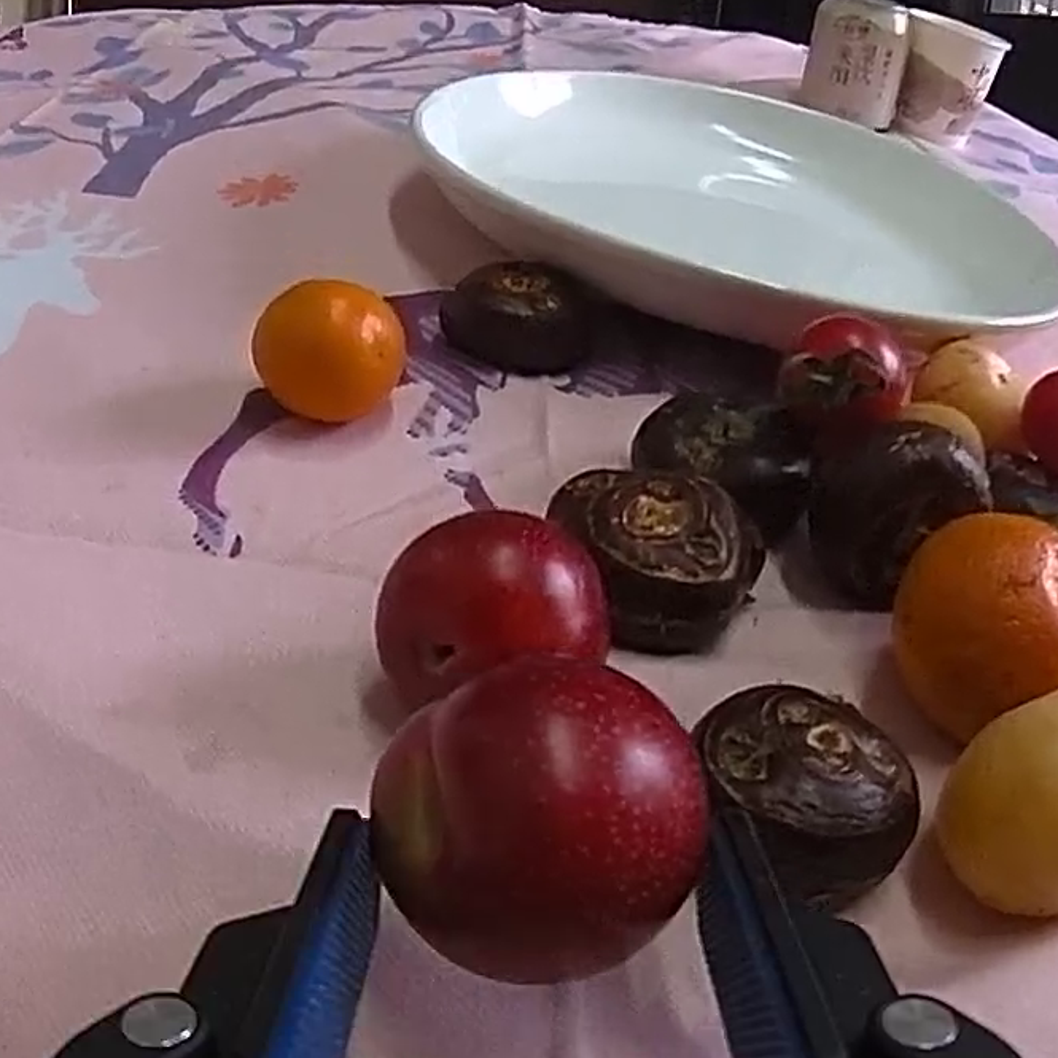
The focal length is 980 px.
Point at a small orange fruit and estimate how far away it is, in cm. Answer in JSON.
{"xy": [331, 342], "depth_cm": 22.1}
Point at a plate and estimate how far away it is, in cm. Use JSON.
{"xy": [739, 213], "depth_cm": 37.1}
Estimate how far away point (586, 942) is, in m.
0.103
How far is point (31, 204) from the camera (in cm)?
32.3
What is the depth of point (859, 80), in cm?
54.2
